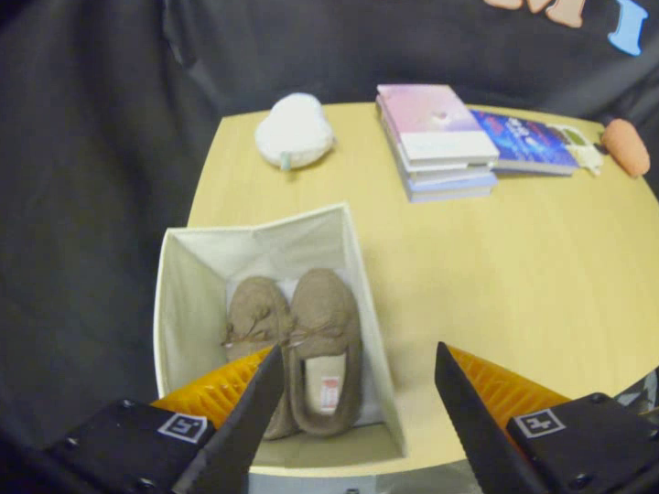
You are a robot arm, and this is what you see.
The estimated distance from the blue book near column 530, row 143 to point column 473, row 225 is 26.5 centimetres.
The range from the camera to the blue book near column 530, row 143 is 47.2 centimetres.
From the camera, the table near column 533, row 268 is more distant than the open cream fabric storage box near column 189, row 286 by 8.5 centimetres.
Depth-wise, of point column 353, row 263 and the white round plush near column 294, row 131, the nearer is point column 353, row 263.
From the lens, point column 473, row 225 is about 44.5 centimetres away.
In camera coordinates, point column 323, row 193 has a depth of 49.5 centimetres.
